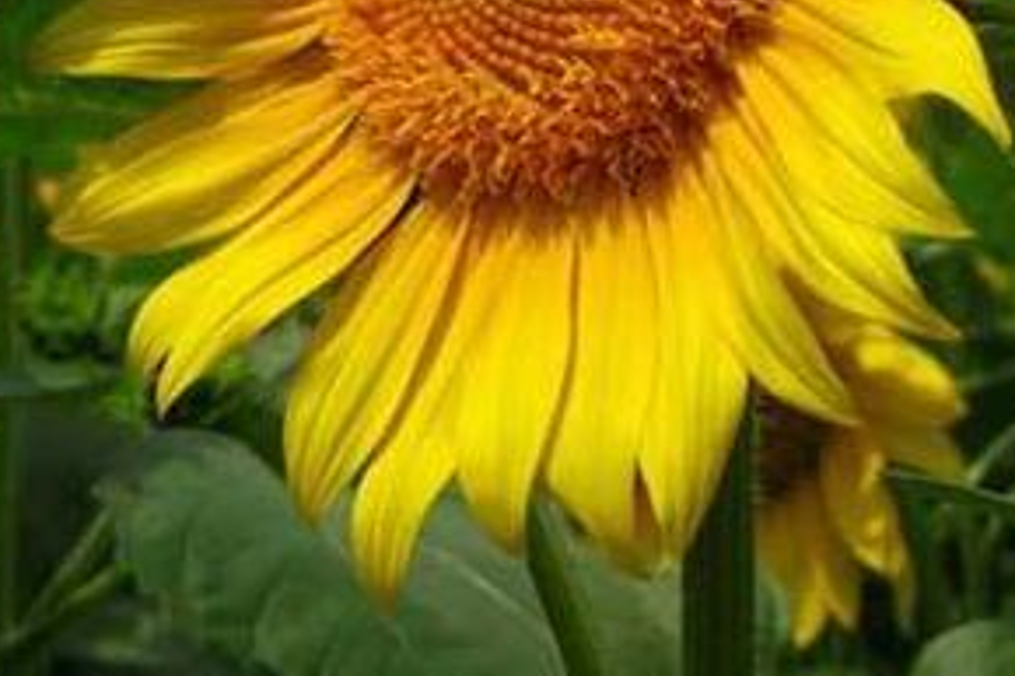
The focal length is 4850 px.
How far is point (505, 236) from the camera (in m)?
0.940
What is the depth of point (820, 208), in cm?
86.9
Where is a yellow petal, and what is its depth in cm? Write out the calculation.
Pixel: (687, 394)
Opposite edges: (670, 215), (687, 544)
Apparent size = √((687 - 670)² + (544 - 215)²) = 329 px
Real size ≈ 5.9 cm
Distance = focal length · real size / apparent size = 4850 · 5.9 / 329 = 87.0 cm
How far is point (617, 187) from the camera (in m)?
0.930
